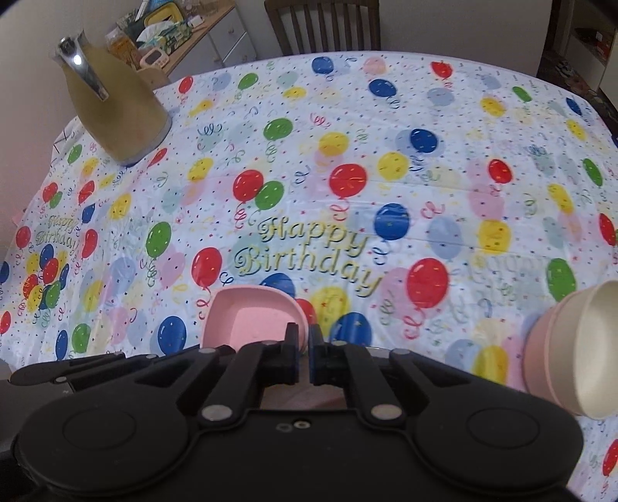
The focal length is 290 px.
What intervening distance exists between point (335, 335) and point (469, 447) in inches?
8.57

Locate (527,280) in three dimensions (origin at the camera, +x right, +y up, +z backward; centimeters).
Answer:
(23.0, -1.9, -22.9)

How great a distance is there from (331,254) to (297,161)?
0.138 meters

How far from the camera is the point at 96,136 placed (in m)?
0.371

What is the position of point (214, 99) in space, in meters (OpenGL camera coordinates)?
(-0.165, 0.304, -0.458)

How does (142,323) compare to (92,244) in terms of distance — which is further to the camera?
(92,244)

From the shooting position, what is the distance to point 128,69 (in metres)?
0.337

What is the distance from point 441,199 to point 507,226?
0.083m

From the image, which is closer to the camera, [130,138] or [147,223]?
[147,223]

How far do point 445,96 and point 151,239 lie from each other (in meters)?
0.480

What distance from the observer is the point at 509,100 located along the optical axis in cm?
32.3

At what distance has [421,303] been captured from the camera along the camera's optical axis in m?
0.251

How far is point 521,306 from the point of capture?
0.222 m

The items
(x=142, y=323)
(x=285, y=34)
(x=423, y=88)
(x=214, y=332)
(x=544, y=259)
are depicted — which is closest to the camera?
(x=214, y=332)

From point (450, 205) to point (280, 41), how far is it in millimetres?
1095

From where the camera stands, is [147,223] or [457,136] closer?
[457,136]

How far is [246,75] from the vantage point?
45.9cm

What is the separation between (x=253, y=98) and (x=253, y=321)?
408mm

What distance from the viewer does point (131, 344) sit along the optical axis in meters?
0.301

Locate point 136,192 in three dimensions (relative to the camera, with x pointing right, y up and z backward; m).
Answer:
(-0.250, 0.105, -0.370)

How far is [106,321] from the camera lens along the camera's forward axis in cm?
31.1

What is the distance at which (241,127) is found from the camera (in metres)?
0.401

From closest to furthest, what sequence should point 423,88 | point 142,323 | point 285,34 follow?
point 142,323 → point 423,88 → point 285,34
